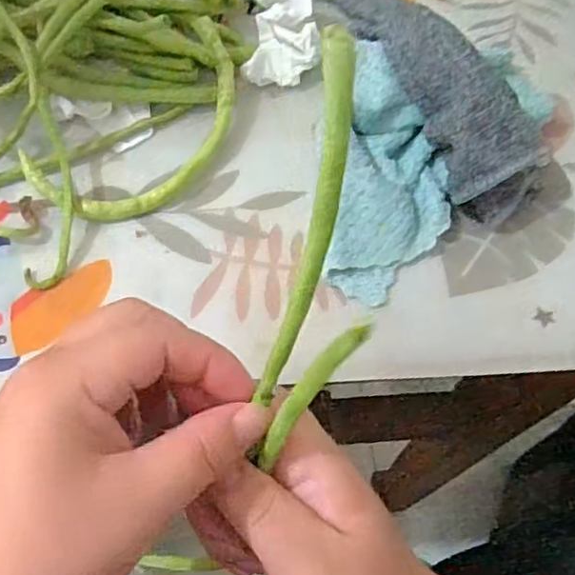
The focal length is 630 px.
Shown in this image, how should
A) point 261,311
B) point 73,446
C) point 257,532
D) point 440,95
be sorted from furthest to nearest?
point 440,95
point 261,311
point 257,532
point 73,446

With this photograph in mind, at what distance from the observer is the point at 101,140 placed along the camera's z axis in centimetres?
37.5

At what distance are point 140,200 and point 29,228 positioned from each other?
0.206ft

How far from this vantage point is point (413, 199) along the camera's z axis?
377 millimetres

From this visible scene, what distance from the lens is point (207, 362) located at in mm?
193

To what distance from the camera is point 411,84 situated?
0.381m

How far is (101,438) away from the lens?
6.59 inches

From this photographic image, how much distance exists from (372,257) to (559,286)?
100 mm

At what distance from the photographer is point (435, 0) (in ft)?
1.595

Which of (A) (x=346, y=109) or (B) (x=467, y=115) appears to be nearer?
(A) (x=346, y=109)

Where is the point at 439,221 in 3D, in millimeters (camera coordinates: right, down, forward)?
(81, -34, 368)

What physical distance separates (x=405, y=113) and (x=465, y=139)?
0.049m

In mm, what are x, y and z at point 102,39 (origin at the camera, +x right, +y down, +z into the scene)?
(-111, -146, 383)

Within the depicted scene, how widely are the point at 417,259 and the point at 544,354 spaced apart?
0.264 feet

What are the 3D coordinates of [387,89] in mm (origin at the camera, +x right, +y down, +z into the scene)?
(54, -110, 388)

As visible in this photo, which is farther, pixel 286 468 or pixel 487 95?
pixel 487 95

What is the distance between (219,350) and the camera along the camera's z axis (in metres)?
0.197

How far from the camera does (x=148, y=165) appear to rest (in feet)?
1.220

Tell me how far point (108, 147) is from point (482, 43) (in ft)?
0.855

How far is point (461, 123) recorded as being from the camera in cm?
35.4

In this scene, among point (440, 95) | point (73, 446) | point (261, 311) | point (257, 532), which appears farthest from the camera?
point (440, 95)

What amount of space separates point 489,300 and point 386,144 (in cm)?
10.7

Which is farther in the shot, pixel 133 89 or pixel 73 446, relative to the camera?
pixel 133 89
